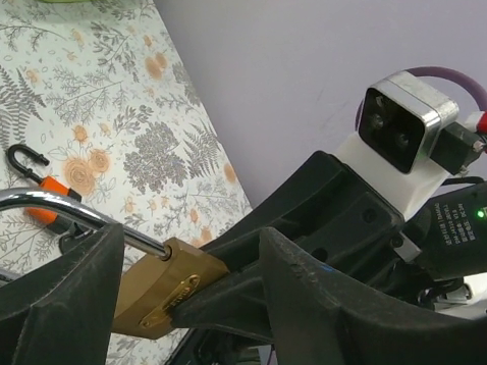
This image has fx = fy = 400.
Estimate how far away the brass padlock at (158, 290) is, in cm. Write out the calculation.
True size ≈ 5.4 cm
Endpoints: (117, 332), (199, 249)
Apparent size = sqrt((199 - 117)^2 + (332 - 249)^2) = 117 px
Distance = focal length * true size / apparent size = 400 * 5.4 / 117 = 18.5 cm
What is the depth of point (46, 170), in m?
0.413
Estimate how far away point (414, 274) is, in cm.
29.7
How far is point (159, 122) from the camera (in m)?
0.617
